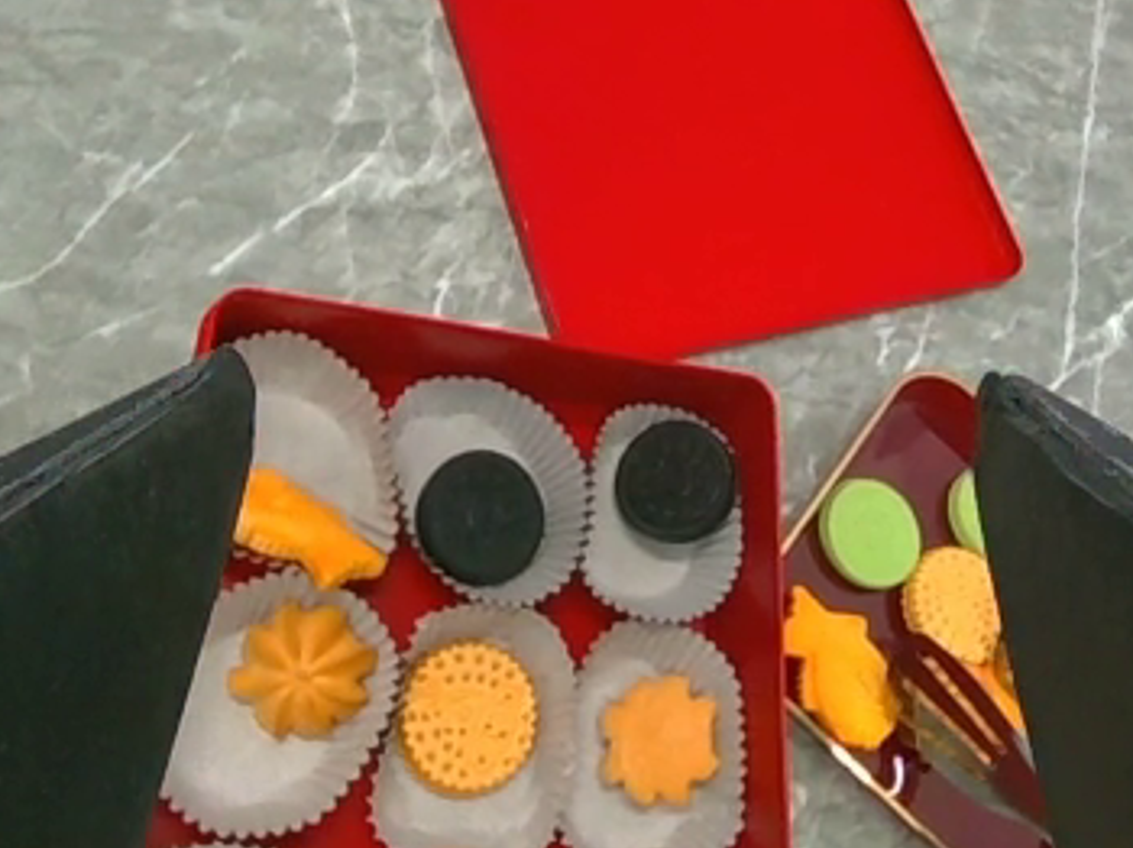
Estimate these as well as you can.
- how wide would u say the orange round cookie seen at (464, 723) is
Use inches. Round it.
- 2 in
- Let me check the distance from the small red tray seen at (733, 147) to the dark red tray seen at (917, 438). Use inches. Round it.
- 6 in
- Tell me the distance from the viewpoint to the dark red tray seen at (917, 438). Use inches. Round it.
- 22 in
